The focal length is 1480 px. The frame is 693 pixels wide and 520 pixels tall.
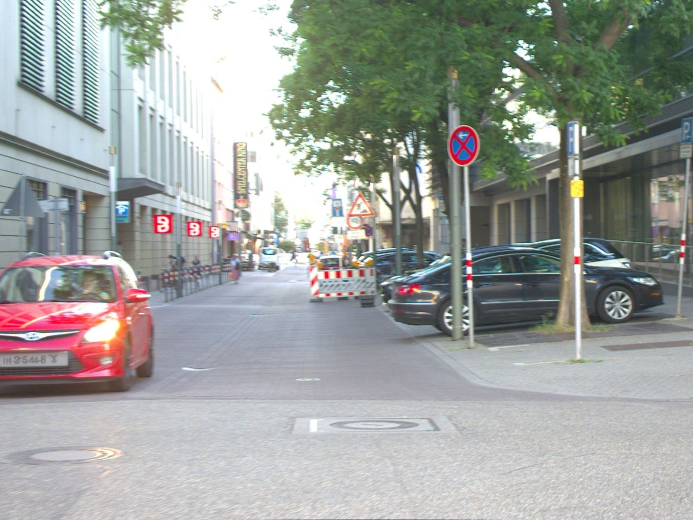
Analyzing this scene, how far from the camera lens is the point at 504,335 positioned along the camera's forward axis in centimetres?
2327

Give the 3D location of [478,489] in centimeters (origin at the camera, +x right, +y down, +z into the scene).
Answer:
(78, 135, 878)

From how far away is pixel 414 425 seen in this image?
39.2ft

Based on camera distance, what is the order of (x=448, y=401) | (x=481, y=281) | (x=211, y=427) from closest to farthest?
(x=211, y=427)
(x=448, y=401)
(x=481, y=281)

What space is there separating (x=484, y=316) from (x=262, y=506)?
16.8 meters

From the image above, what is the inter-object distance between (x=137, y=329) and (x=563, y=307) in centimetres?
1108

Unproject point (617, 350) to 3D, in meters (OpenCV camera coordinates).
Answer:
(3.58, 1.19, 19.58)

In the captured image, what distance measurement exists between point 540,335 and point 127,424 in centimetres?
1156

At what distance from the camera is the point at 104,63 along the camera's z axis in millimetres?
48450

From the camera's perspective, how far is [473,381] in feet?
55.4

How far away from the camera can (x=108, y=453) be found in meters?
10.5

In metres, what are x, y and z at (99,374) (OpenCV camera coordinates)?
(-2.50, 1.15, 15.11)

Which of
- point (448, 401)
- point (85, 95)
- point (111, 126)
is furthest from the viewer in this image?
point (111, 126)

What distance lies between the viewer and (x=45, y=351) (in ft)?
49.3

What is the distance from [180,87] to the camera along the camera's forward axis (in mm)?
72664

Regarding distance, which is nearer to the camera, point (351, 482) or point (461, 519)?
point (461, 519)

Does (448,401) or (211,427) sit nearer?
(211,427)

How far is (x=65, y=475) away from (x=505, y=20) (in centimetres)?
1418

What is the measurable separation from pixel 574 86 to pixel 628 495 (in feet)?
43.0

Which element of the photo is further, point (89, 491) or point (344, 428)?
point (344, 428)

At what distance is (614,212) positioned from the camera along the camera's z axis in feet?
171

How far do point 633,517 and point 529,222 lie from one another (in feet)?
223

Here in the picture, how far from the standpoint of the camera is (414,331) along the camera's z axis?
2808cm
